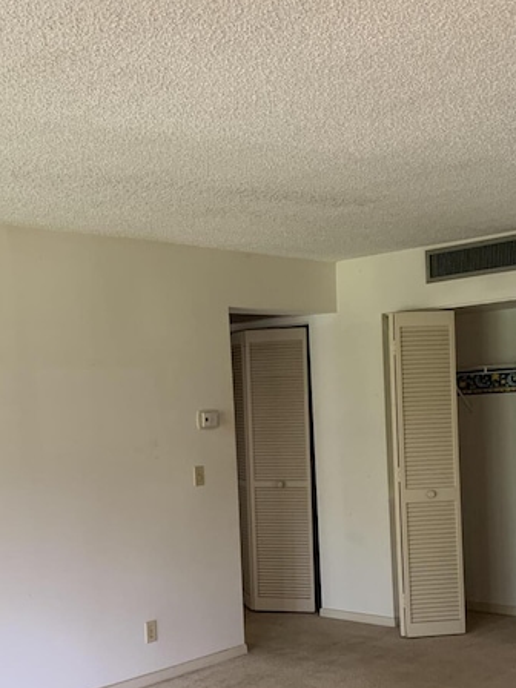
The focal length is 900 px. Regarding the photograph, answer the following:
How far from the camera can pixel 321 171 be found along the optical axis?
12.3ft

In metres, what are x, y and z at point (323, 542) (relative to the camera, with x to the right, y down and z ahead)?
(0.46, 1.40, 6.20)

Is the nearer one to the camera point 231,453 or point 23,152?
point 23,152

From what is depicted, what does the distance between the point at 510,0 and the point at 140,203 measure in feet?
7.40

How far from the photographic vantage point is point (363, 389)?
6003 millimetres

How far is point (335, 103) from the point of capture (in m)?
2.94

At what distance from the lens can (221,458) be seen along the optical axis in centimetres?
530

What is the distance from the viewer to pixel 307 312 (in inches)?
237

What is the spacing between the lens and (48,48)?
243 cm

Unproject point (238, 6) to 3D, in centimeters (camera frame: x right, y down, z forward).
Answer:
(-4, -78, 222)

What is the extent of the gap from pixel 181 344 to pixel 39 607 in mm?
1662

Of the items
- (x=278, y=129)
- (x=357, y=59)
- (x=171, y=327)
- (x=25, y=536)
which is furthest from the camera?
(x=171, y=327)

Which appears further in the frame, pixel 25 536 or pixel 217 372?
pixel 217 372

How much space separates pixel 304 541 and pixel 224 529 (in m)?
1.15

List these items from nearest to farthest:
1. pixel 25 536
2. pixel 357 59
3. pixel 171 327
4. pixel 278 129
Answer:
pixel 357 59
pixel 278 129
pixel 25 536
pixel 171 327

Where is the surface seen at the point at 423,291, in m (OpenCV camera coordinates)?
(1.05, -0.33, 5.75)

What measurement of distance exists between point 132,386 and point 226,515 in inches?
39.9

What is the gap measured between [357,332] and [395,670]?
2.27 m

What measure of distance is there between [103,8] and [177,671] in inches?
148

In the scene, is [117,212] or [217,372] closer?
[117,212]

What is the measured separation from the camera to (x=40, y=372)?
4.53 m

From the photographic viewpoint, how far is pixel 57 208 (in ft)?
13.8

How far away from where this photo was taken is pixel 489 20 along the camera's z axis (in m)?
2.37
